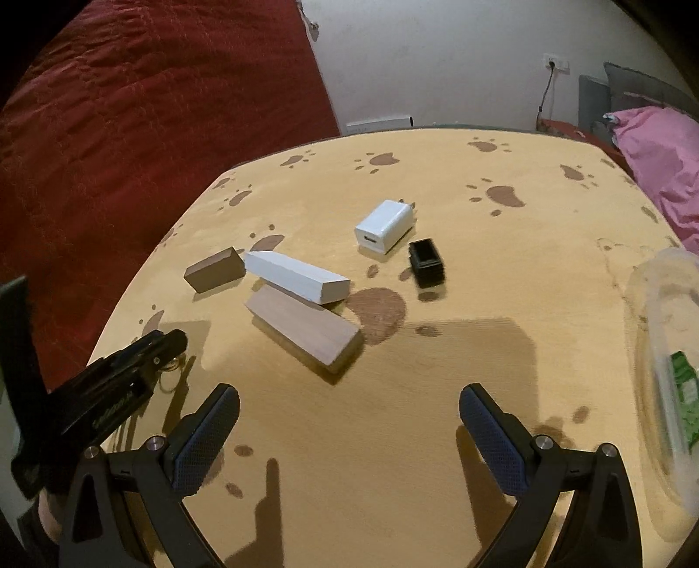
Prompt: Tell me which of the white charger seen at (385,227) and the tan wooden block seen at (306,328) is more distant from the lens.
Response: The white charger

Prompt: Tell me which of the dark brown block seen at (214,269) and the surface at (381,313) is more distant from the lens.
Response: The dark brown block seen at (214,269)

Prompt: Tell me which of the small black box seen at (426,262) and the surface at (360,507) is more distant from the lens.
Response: The small black box seen at (426,262)

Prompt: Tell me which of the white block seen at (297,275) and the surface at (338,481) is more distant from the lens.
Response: The white block seen at (297,275)

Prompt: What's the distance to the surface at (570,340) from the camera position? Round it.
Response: Around 0.13 m

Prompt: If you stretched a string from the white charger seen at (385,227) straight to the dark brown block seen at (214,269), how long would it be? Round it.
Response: Around 0.16 m

